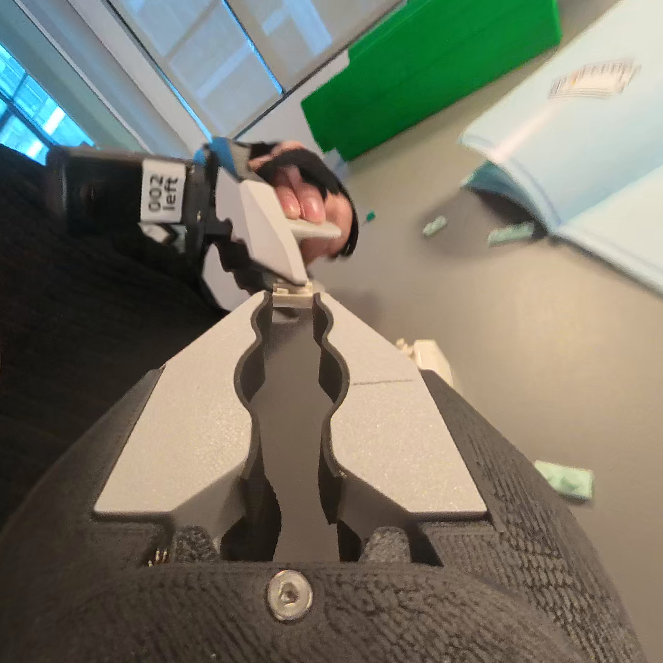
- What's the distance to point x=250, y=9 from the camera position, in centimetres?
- Somewhere near 244.8 cm.
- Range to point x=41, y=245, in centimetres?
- That's 24.9 cm.
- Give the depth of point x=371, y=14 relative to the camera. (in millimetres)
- Around 2397 mm.
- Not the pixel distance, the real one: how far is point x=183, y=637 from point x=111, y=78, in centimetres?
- The distance is about 359.8 cm.
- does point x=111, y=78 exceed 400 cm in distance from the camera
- No.
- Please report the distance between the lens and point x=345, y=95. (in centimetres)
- Roughly 47.6 cm.
